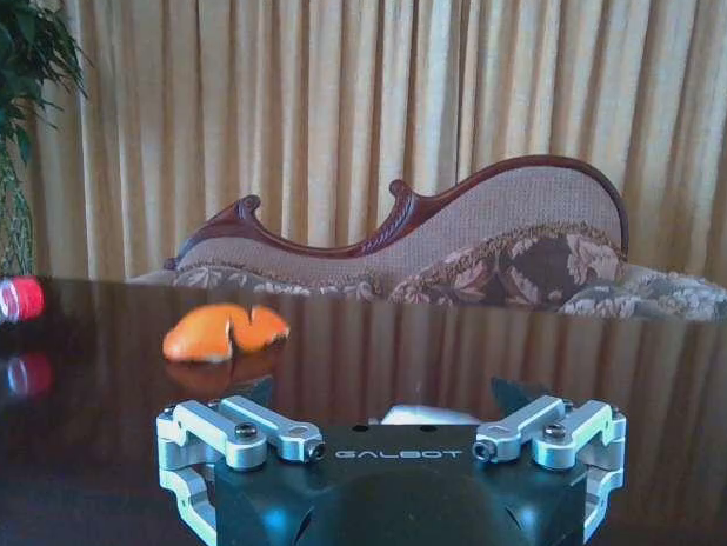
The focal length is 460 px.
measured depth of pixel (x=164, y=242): 2403 millimeters
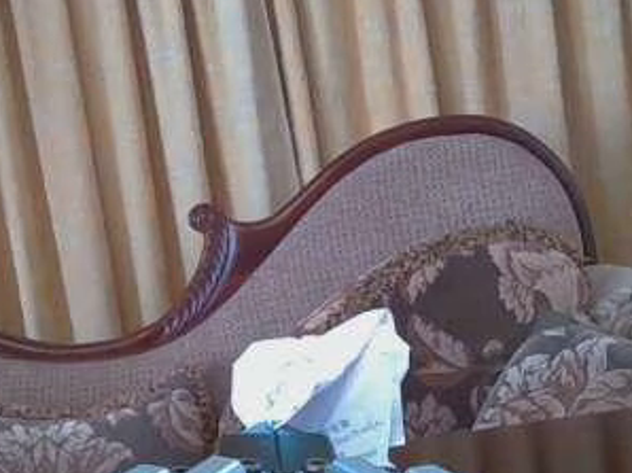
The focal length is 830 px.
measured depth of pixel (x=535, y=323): 1504 millimeters
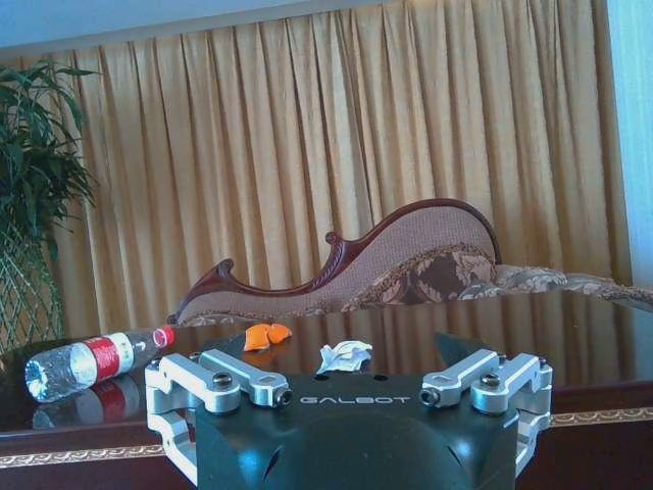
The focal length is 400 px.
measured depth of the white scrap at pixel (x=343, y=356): 506 millimeters
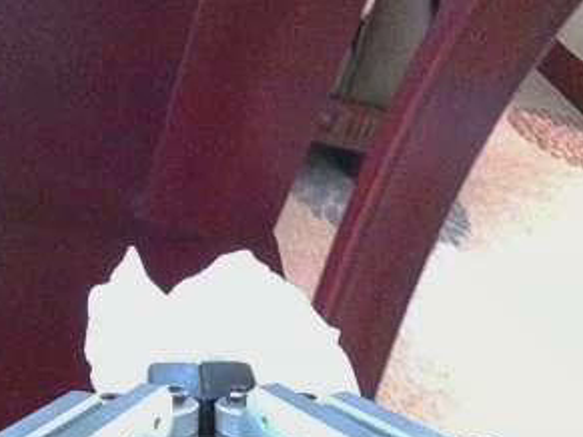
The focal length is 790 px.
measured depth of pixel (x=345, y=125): 1299 millimeters
